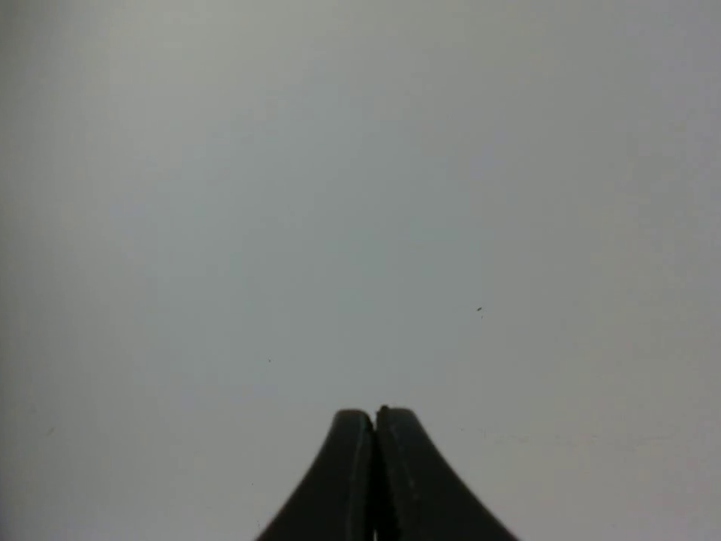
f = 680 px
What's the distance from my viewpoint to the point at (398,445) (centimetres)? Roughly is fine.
10 centimetres

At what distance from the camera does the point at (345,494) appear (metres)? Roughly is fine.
0.08 metres

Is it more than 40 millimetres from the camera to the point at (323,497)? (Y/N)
Y

